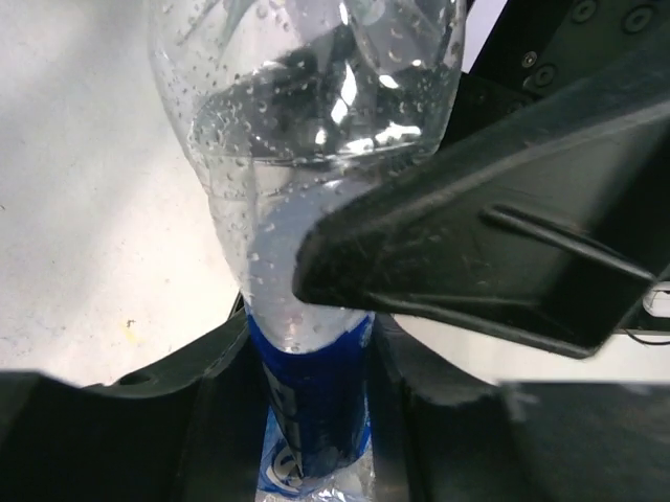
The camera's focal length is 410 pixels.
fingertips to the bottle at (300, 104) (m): 0.088
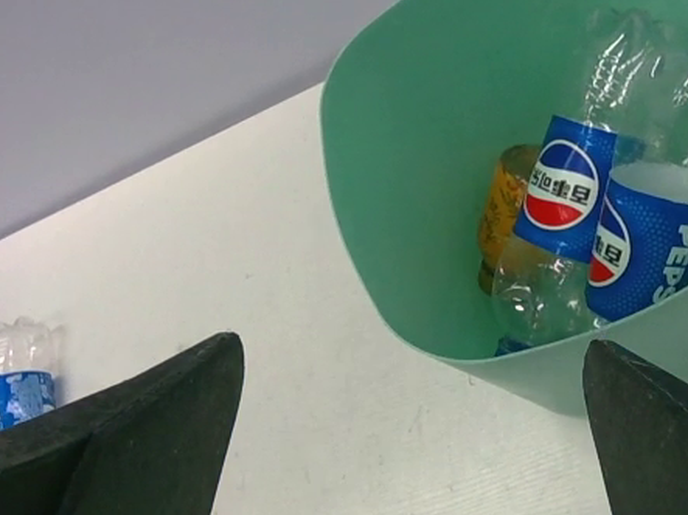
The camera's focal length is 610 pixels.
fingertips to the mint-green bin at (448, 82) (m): 0.265
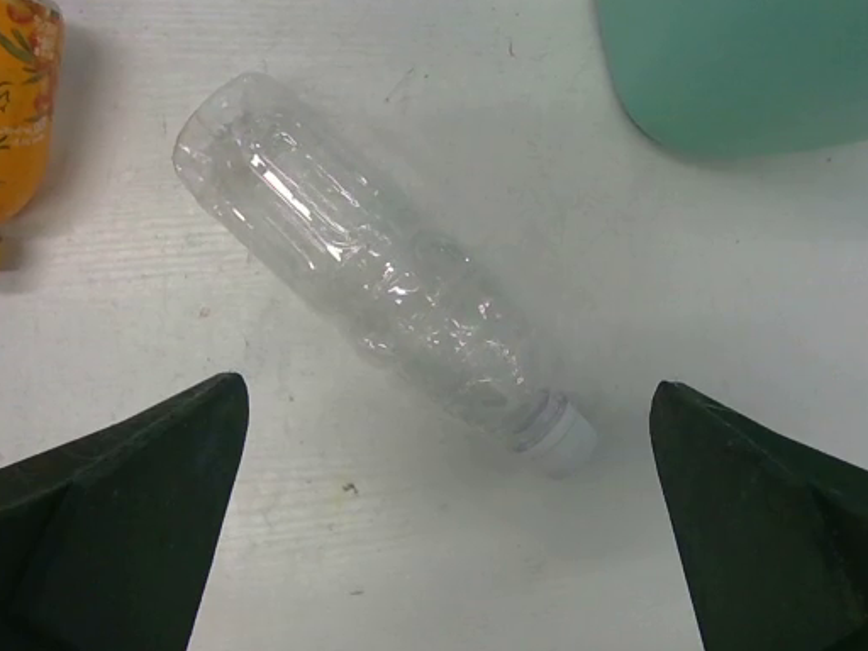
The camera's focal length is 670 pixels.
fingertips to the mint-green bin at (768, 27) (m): 0.153
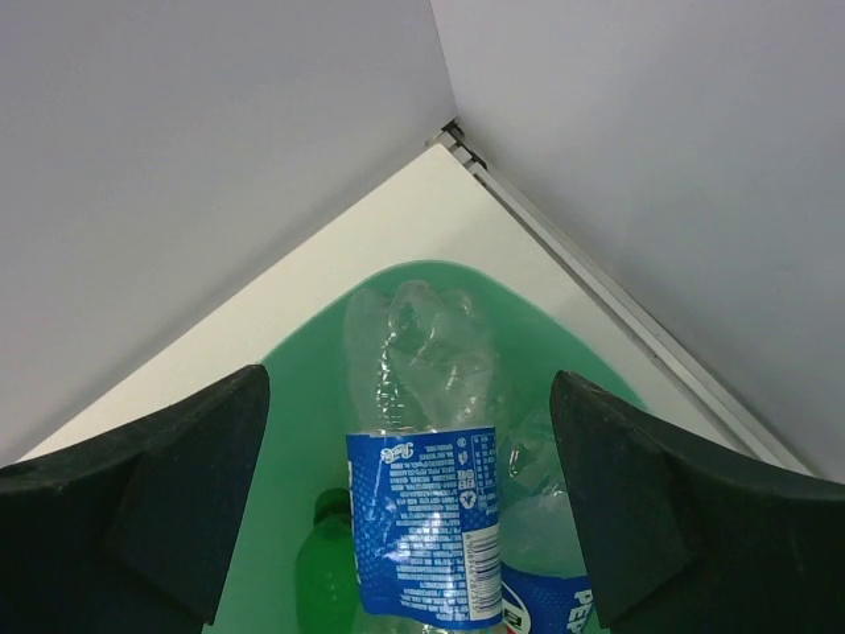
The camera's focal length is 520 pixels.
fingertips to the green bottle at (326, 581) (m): 0.194
